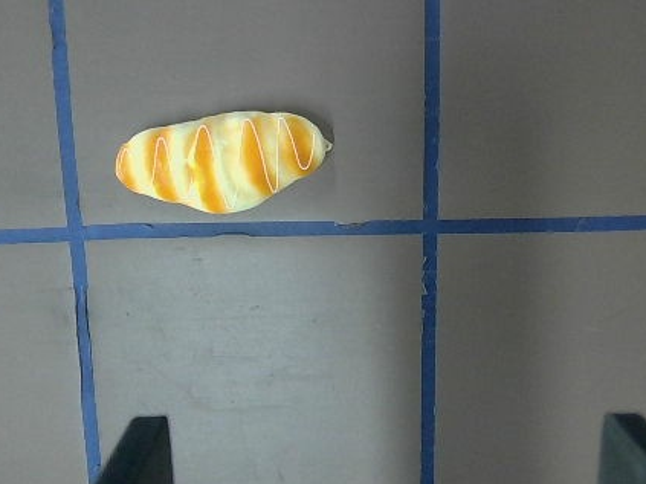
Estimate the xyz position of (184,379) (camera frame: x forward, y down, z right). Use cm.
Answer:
(50.6, 9.7, -9.8)

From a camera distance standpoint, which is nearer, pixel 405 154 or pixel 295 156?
pixel 295 156

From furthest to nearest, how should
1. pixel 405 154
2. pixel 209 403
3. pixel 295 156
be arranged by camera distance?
pixel 209 403 → pixel 405 154 → pixel 295 156

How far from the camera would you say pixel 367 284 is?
0.489m

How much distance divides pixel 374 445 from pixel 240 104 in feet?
0.839

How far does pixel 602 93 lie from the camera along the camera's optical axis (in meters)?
0.460

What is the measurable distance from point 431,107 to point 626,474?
36.2 centimetres

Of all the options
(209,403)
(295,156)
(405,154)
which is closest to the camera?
(295,156)

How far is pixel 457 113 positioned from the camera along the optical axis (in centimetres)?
46.6

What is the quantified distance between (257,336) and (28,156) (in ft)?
0.643

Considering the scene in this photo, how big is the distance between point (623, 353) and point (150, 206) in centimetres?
34.0

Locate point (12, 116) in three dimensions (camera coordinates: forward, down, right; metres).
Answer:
(0.478, -0.083, -0.205)

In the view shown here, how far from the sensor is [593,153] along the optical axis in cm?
46.7

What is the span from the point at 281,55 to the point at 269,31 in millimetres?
17

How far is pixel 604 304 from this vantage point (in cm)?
48.5

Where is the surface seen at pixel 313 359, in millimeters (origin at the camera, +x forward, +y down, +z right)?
(500, 82, -6)

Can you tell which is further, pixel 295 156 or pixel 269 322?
pixel 269 322

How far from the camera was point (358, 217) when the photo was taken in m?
0.481

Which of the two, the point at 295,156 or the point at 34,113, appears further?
the point at 34,113

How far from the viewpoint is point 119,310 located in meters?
0.499

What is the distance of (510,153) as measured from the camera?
0.470m

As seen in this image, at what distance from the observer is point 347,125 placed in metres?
0.470

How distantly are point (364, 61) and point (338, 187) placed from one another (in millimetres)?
83
